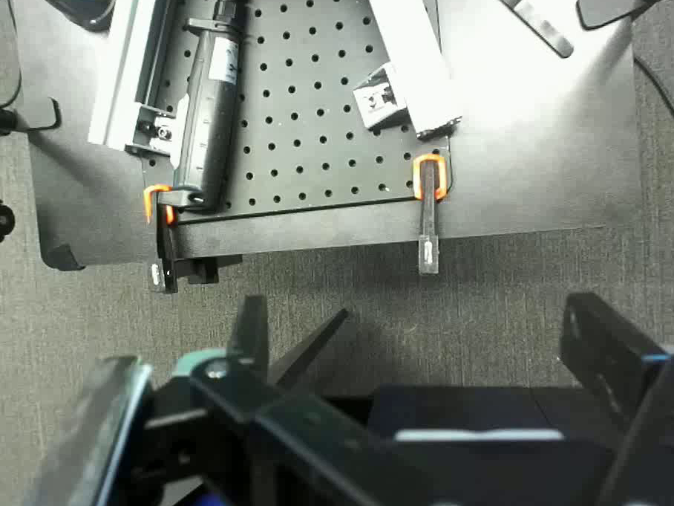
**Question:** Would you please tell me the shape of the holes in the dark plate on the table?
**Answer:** Round

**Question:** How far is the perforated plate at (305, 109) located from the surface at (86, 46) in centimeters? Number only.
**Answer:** 24.7

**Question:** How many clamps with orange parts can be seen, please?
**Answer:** Two clamps

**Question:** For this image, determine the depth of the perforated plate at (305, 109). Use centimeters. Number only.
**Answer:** 50.8

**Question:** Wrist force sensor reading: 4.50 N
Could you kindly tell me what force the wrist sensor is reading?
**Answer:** 4.50 N

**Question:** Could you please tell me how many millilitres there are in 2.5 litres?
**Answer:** 2,500 millilitres

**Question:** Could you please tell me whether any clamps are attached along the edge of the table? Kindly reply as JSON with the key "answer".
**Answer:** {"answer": "yes"}

